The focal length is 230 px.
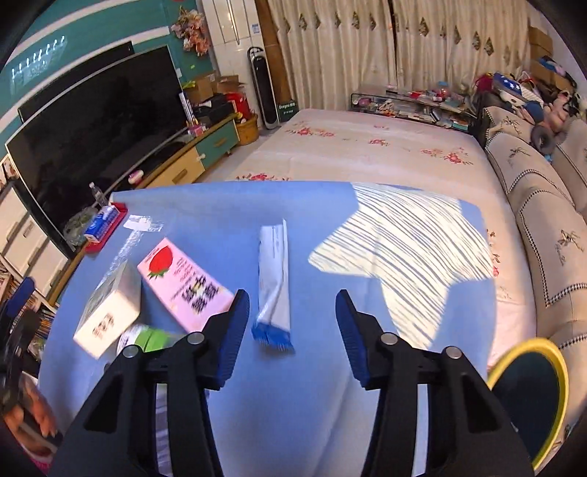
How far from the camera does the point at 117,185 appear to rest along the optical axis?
1.256 m

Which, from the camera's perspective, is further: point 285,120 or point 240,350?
point 285,120

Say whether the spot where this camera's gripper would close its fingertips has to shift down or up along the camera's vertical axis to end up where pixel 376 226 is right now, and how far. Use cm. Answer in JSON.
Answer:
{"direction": "up", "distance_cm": 5.0}

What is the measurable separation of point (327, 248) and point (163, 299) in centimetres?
16.6

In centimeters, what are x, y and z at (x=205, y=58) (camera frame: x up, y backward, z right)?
(195.1, -170.0, -92.1)

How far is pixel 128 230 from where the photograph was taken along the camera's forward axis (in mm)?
318

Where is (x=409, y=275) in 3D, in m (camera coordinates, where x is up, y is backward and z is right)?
(-0.033, -0.191, 0.112)

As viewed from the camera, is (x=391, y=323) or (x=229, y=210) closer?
(x=391, y=323)

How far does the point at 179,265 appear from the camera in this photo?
0.646ft

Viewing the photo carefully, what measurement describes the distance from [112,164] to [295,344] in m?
1.774

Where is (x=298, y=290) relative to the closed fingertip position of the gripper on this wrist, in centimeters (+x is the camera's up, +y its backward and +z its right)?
(-1.1, -7.7, 0.6)

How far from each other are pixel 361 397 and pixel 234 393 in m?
0.102

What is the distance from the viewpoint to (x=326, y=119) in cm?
187.9

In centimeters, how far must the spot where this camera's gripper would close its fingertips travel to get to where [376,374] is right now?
7.7

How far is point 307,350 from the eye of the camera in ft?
0.557

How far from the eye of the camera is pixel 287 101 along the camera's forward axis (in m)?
2.298

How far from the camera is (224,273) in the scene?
23.1 cm

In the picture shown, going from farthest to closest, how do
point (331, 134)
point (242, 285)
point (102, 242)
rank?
point (331, 134), point (102, 242), point (242, 285)

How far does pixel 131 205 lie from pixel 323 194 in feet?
1.183

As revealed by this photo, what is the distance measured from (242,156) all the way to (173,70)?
107.5cm

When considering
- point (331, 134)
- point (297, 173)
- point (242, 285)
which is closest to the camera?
point (242, 285)

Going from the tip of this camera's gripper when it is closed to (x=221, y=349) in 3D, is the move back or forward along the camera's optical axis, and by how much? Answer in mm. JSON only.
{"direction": "back", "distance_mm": 58}

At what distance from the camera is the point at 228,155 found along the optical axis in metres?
1.988

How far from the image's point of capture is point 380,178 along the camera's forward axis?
1.166m

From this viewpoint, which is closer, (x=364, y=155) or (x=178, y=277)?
(x=178, y=277)

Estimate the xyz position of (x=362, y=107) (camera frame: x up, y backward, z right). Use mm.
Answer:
(1361, -1940, 730)

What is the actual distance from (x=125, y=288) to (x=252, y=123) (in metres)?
2.280
